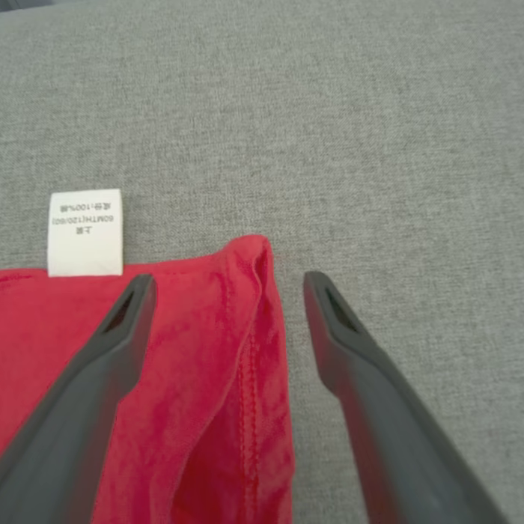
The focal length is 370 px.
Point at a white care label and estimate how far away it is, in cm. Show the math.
Position in the image: (85, 236)
Edge pixels: (83, 190), (85, 274)
Apparent size = sqrt((85 - 83)**2 + (274 - 190)**2) = 84 px
Actual size ~ 3.2 cm
Distance = focal length * actual size / apparent size = 370 * 3.2 / 84 = 14.1 cm
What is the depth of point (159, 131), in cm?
16.0
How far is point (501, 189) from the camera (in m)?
0.15
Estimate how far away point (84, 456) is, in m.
0.06
